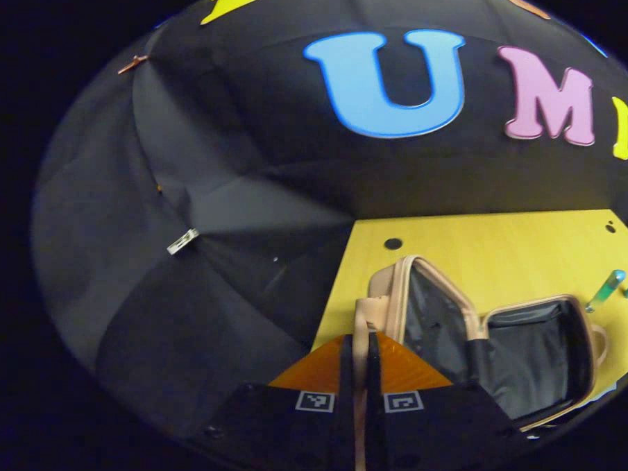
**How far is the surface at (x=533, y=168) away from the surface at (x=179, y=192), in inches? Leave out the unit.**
40.1

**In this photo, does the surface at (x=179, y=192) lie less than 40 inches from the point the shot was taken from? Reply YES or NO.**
YES

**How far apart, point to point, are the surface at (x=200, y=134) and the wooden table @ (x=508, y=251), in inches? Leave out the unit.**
38.2

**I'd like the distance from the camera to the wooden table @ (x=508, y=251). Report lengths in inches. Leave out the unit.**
16.9

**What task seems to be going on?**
The gripper seems to be handling the open zippered case, perhaps to open or close it.

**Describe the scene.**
A gripper with orange fingers and square black-and-white markers is over a light yellow wooden surface, beside an open pinkish-beige case with a dark lining. A small green item lies to the right of the case. Behind the surface is dark fabric with large colourful letters, including a blue U and a pink M.

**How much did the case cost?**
The photo doesn't show the case's price, so I can't tell.

